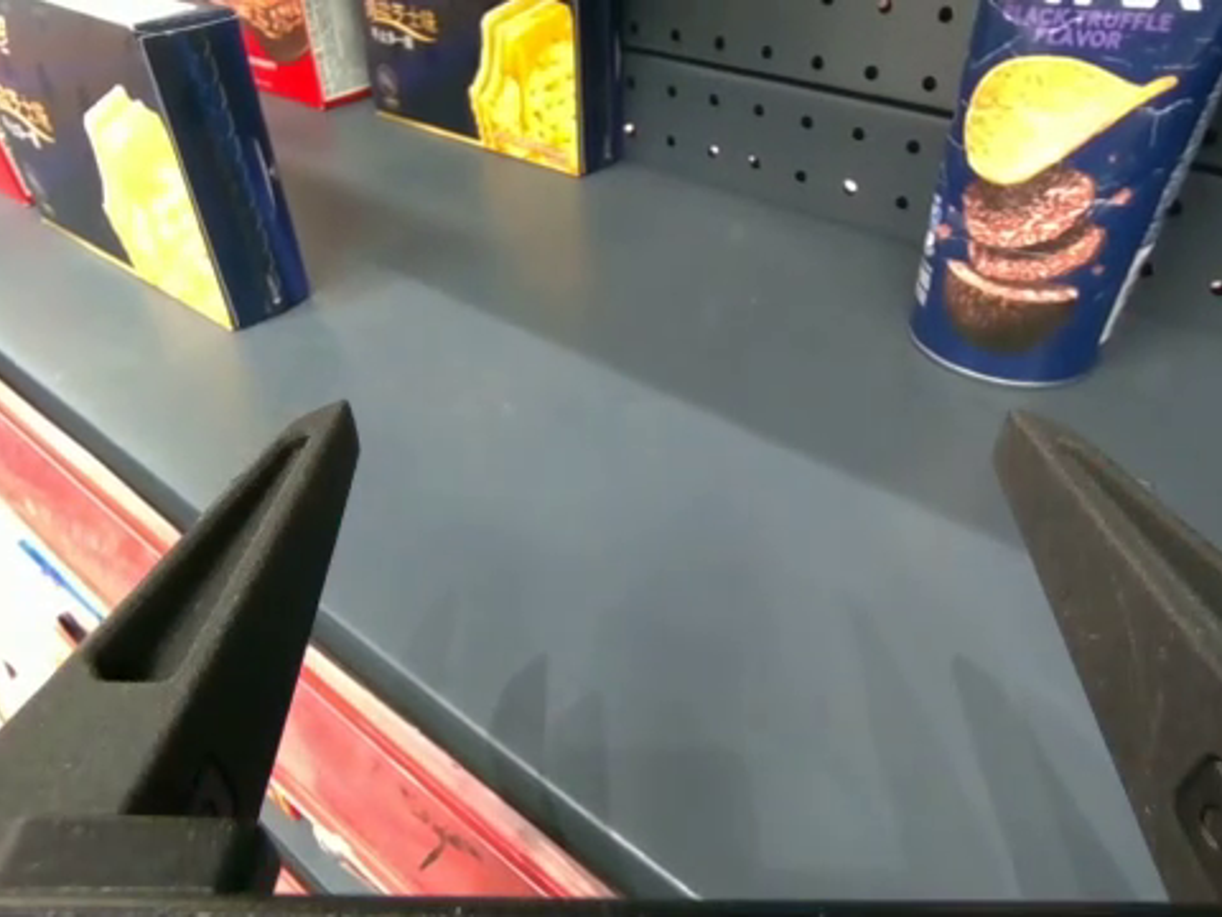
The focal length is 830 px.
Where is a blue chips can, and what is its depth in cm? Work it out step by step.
Pixel: (1062, 177)
Edge pixels: (946, 151), (1170, 201)
Size in pixels = √((1170 − 946)² + (201 − 151)²) = 230 px
Real size ≈ 7.2 cm
Distance from the camera = focal length × real size ÷ size in pixels = 830 × 7.2 ÷ 230 = 26.0 cm
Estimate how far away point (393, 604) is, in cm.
21.8
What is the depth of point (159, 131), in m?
0.28
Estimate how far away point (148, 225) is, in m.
0.32
